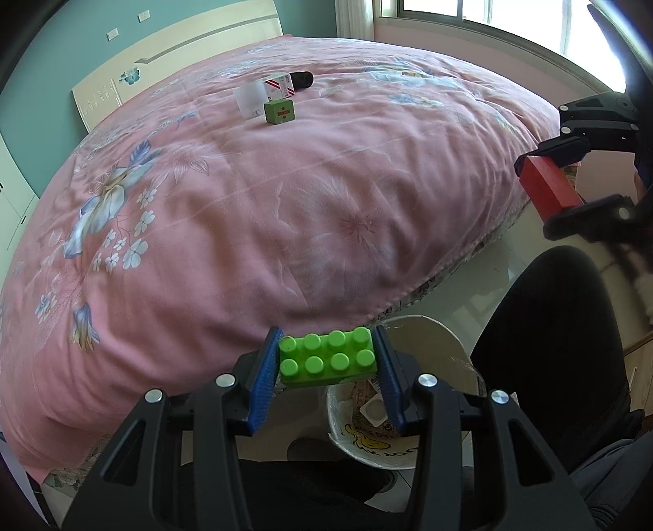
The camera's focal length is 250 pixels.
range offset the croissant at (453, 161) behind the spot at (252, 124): Not in view.
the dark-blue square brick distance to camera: Dark-blue square brick not found.
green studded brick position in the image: (327, 358)
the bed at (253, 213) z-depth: 19.1 cm.
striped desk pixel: Not in the image.
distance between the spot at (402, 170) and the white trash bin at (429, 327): 27.3 cm.
